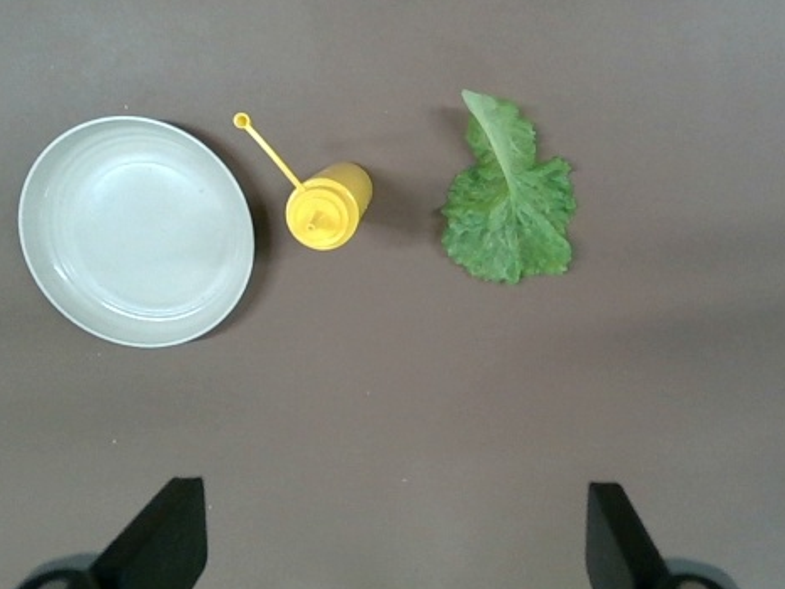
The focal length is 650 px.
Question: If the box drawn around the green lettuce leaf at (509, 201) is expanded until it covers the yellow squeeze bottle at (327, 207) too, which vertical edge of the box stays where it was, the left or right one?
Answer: Right

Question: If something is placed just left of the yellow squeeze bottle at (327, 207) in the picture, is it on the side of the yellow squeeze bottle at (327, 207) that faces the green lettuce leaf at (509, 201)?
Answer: No

